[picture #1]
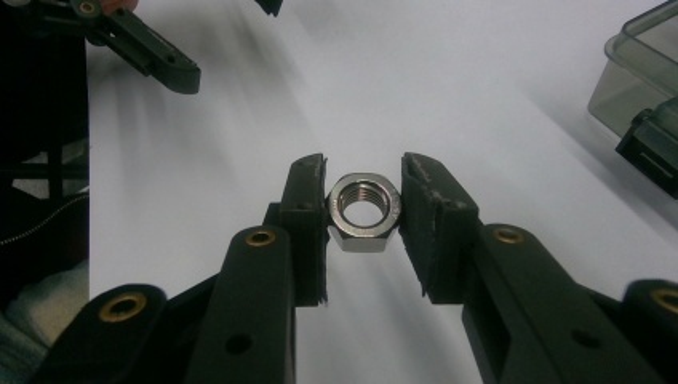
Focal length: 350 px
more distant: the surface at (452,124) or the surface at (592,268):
surface at (452,124)
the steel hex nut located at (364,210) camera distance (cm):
15.6
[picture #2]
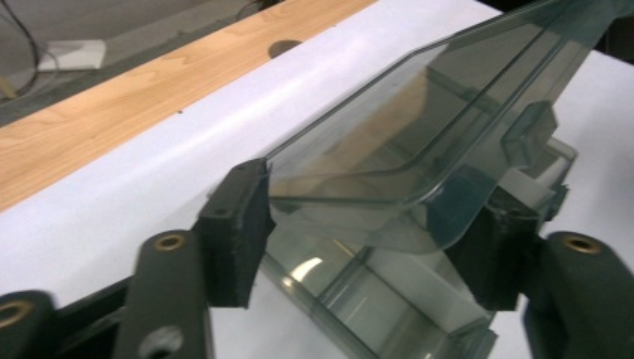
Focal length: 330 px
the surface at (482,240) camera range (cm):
8.3
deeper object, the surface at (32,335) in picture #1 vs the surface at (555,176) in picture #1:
surface at (32,335) in picture #1
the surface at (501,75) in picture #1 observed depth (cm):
17.4
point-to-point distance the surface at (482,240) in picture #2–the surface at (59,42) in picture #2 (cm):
183.9
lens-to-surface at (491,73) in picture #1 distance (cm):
17.7
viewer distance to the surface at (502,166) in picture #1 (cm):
15.1
